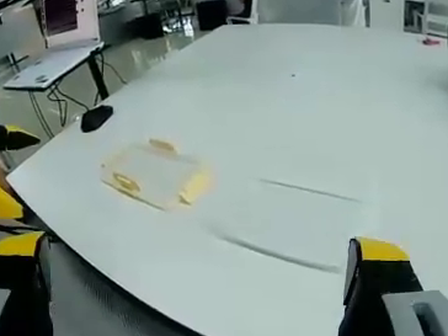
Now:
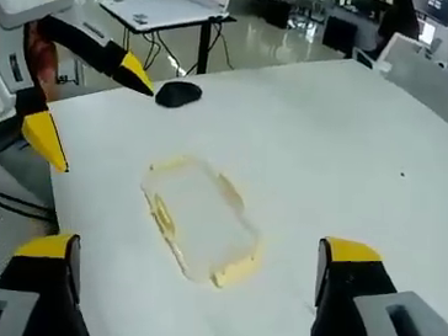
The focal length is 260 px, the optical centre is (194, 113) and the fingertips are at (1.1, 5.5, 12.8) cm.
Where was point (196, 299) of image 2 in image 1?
[178, 218]
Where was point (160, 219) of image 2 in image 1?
[125, 188]
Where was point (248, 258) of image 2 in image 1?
[199, 174]
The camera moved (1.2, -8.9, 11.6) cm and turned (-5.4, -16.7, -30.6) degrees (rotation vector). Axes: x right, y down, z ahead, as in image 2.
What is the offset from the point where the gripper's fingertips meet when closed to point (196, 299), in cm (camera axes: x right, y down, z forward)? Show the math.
Match in image 1: (178, 218)
Lens distortion: too large to triangulate
Depth by eye: about 22.2 cm
Right of the camera: about 0.1 cm
Down from the camera: about 19.6 cm
From the fingertips = (right, down, depth) - fingertips = (0.1, 19.6, 22.2) - (1.1, 5.5, 12.8) = (-1.0, 14.1, 9.4) cm
Would closing now pinch that exact spot? no
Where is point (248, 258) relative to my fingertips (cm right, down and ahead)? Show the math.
Match in image 1: (199, 174)
Lens distortion: too large to triangulate
Depth by eye: about 26.8 cm
Right of the camera: about 6.3 cm
Down from the camera: about 17.1 cm
From the fingertips = (right, down, depth) - fingertips = (6.3, 17.1, 26.8) - (1.1, 5.5, 12.8) = (5.2, 11.6, 14.0) cm
Would closing now pinch that exact spot? no
